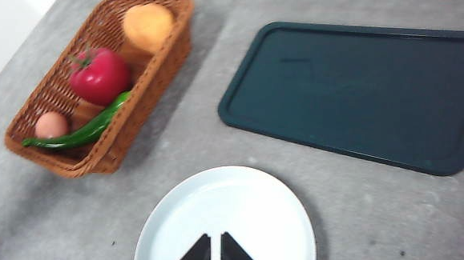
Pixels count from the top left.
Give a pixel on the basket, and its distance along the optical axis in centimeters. (159,52), 45.1 cm
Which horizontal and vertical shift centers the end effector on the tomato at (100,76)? 14.9 cm to the left / 0.1 cm up
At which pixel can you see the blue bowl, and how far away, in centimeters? Not visible
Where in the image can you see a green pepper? (83,131)
